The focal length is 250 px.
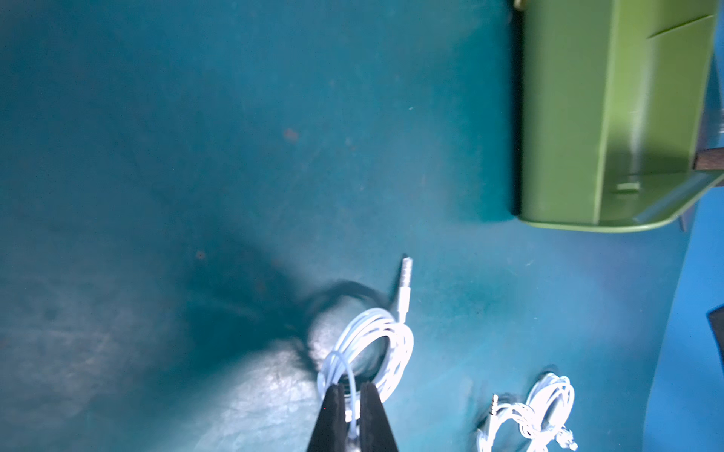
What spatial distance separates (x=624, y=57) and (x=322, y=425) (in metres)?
0.332

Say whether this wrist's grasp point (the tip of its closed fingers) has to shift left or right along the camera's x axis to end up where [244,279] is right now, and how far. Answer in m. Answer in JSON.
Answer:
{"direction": "left", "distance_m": 0.045}

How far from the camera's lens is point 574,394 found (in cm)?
28.7

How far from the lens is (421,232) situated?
0.142m

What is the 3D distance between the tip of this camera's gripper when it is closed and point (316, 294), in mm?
39

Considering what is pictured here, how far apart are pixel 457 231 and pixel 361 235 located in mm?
69

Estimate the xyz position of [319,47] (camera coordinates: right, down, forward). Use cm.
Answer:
(-1.6, -7.3, 10.3)

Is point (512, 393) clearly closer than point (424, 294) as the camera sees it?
No

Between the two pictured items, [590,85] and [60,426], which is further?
[590,85]

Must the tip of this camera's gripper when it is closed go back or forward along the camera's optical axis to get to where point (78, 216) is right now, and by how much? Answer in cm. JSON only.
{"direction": "back", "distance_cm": 2.0}

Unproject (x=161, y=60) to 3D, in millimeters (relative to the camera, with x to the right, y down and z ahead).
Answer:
(-62, -53, 80)

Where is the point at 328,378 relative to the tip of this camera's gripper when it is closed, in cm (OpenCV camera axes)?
(-1.4, 0.9, 2.0)

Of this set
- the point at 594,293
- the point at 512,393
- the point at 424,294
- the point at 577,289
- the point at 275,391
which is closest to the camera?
the point at 275,391

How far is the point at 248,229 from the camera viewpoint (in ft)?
0.324

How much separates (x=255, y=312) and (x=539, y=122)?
0.589ft

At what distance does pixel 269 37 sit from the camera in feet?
0.307

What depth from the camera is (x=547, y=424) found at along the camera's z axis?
0.250 m

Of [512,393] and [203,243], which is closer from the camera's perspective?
[203,243]

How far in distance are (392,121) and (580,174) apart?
108 millimetres

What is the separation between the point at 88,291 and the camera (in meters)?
0.078

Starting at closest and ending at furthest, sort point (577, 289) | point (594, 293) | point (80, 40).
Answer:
point (80, 40), point (577, 289), point (594, 293)

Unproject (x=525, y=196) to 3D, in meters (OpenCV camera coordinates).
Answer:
(0.111, -0.026, 0.167)

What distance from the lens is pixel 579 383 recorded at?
290 millimetres

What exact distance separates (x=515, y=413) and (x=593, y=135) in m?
0.207

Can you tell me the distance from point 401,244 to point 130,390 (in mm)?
123

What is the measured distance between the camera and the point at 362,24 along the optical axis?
4.33 inches

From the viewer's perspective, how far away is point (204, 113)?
8.7 centimetres
